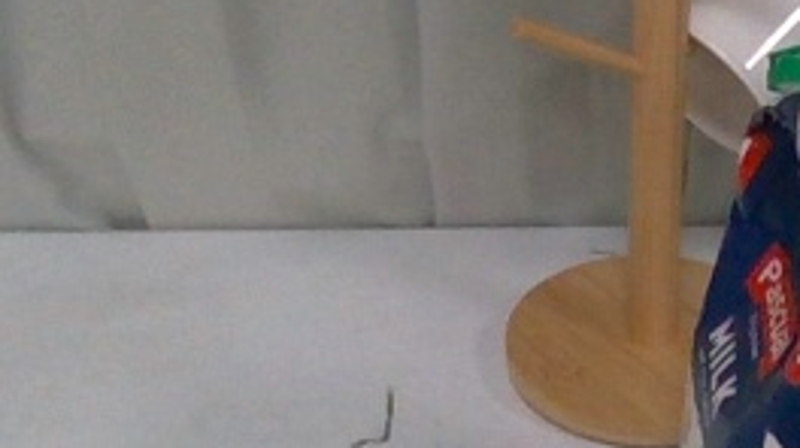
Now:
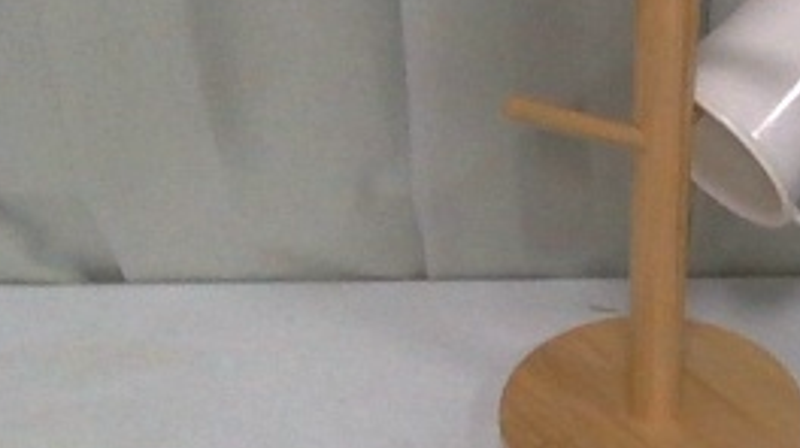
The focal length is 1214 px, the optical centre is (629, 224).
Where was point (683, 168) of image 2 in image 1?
[678, 98]
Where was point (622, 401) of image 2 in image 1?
[622, 327]
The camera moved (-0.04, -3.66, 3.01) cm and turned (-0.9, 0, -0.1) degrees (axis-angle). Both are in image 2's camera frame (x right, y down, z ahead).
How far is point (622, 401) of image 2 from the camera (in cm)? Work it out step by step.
In image 1: (622, 327)
Lens distortion: small
Corrected for the turn = (622, 327) rotated by (0.9, 0, 0.1) degrees = (622, 308)
Shift in y = 308 - 401 = -93 px
Pixels from centre = 308 - 224 = 84 px
Depth = (focal length · move down - pixels from centre · move ahead) / shift = (1214 · (-3.66) - 84 · 3.01) / (-93) = (-4443.24 - 252.84) / (-93) = -4696.08 / (-93) = 50.5 cm
